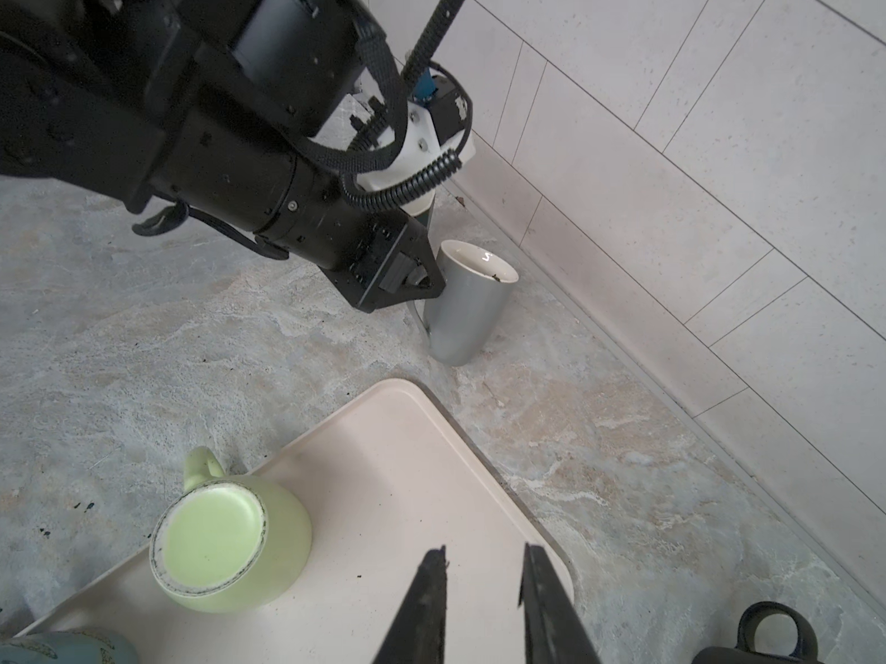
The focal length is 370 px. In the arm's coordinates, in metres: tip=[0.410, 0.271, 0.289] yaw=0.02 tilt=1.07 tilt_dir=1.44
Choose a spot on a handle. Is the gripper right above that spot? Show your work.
Handle: at (203, 467)
Going straight down, the gripper lands at: (397, 606)
Error right in the picture ≈ -0.140 m
Error up in the picture ≈ 0.072 m
Picture right, in the arm's axes = (cos(yaw), sin(yaw)) = (cos(0.02), sin(0.02)) = (1.000, 0.020)
Picture up, in the arm's axes = (-sin(yaw), cos(yaw)) = (-0.020, 1.000)
Move = error right × picture right + error up × picture up = -0.140 × (1.000, 0.020) + 0.072 × (-0.020, 1.000) = (-0.141, 0.069) m
New position = tip + move = (0.410, 0.271) + (-0.141, 0.069) = (0.269, 0.340) m
Length of the move = √((-0.141)² + 0.069²) = 0.157 m
Lined up (within 0.02 m)? 0.157 ≥ 0.02, so no
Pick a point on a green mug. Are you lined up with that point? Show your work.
Green mug: at (229, 546)
Going straight down, the gripper lands at: (397, 606)
Error right in the picture ≈ -0.106 m
Error up in the picture ≈ 0.025 m
Picture right, in the arm's axes = (cos(yaw), sin(yaw)) = (cos(0.02), sin(0.02)) = (1.000, 0.020)
Picture up, in the arm's axes = (-sin(yaw), cos(yaw)) = (-0.020, 1.000)
Move = error right × picture right + error up × picture up = -0.106 × (1.000, 0.020) + 0.025 × (-0.020, 1.000) = (-0.106, 0.023) m
New position = tip + move = (0.410, 0.271) + (-0.106, 0.023) = (0.304, 0.294) m
Length of the move = √((-0.106)² + 0.023²) = 0.108 m
Lined up (within 0.02 m)? 0.108 ≥ 0.02, so no
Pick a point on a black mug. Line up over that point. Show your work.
Black mug: at (754, 609)
Going straight down, the gripper lands at: (397, 606)
Error right in the picture ≈ 0.332 m
Error up in the picture ≈ -0.006 m
Picture right, in the arm's axes = (cos(yaw), sin(yaw)) = (cos(0.02), sin(0.02)) = (1.000, 0.020)
Picture up, in the arm's axes = (-sin(yaw), cos(yaw)) = (-0.020, 1.000)
Move = error right × picture right + error up × picture up = 0.332 × (1.000, 0.020) + (-0.006) × (-0.020, 1.000) = (0.332, 0.001) m
New position = tip + move = (0.410, 0.271) + (0.332, 0.001) = (0.742, 0.272) m
Length of the move = √(0.332² + 0.001²) = 0.332 m
Lined up to begin with (within 0.02 m)? 0.332 ≥ 0.02, so no
